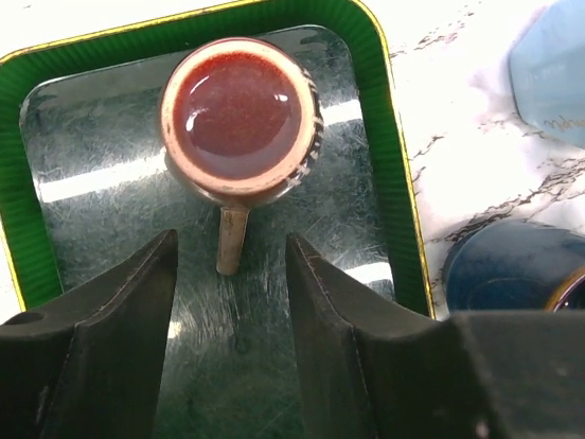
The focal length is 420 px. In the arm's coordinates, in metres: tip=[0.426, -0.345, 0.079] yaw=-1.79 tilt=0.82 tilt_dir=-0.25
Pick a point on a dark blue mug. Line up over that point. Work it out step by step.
Dark blue mug: at (513, 264)
Where the gripper would land: (232, 221)
Error right in the picture ≈ 0.106 m
Error up in the picture ≈ -0.010 m
Picture right, in the arm's axes = (cos(yaw), sin(yaw)) = (cos(-1.79), sin(-1.79)) = (-0.217, -0.976)
Picture up, in the arm's axes = (-sin(yaw), cos(yaw)) = (0.976, -0.217)
Move = error right × picture right + error up × picture up = 0.106 × (-0.217, -0.976) + (-0.010) × (0.976, -0.217) = (-0.033, -0.101) m
Target = tip + move = (0.426, -0.345) + (-0.033, -0.101) = (0.393, -0.446) m
Length of the move = √((-0.033)² + (-0.101)²) = 0.106 m
Lined up already (within 0.02 m)? 0.106 ≥ 0.02, so no
